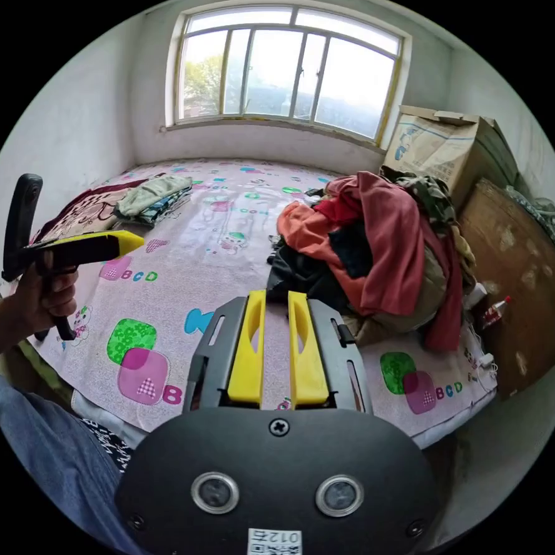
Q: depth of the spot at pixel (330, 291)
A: The camera is 0.559m from the spot at pixel (330, 291).
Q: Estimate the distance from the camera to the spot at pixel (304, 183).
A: The depth is 1.477m.
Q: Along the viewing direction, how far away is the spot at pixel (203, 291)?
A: Around 0.526m.
